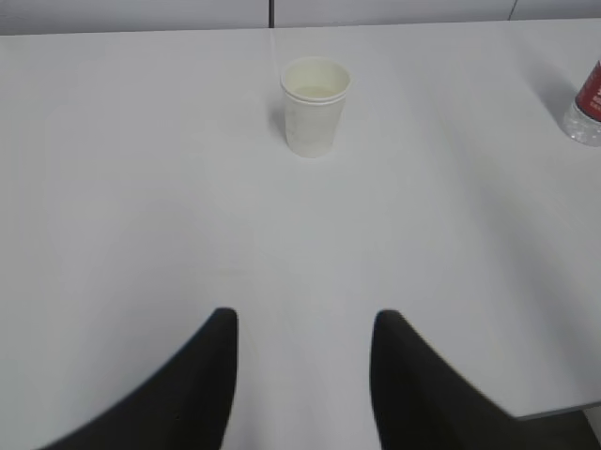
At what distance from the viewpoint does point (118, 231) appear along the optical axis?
416 mm

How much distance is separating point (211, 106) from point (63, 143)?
0.535 feet

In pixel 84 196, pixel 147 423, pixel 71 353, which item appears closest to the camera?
pixel 147 423

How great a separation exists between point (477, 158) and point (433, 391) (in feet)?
1.534

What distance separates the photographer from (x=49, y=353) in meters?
0.340

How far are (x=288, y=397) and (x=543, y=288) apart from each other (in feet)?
0.781

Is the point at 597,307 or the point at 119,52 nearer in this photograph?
the point at 597,307

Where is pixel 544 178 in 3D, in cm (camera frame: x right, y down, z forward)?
(25.8, -3.3, 49.2)

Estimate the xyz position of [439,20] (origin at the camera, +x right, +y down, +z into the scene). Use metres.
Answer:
(0.218, -0.296, 0.726)

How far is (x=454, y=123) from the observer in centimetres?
54.7

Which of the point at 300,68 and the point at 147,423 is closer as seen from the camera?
the point at 147,423

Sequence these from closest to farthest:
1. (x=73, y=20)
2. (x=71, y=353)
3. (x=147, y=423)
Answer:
1. (x=147, y=423)
2. (x=71, y=353)
3. (x=73, y=20)

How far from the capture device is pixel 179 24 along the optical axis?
2.166 feet

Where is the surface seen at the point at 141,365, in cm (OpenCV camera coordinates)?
(-11.6, 11.3, 33.8)

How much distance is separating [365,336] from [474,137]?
28.9cm

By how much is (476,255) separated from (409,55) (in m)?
0.336

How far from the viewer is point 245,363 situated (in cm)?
34.2

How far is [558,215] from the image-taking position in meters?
0.458

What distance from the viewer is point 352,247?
0.417 m

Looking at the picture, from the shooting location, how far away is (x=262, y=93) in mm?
566

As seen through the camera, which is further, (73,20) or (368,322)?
(73,20)

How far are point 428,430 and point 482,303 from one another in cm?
33.7

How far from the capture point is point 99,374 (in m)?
0.332
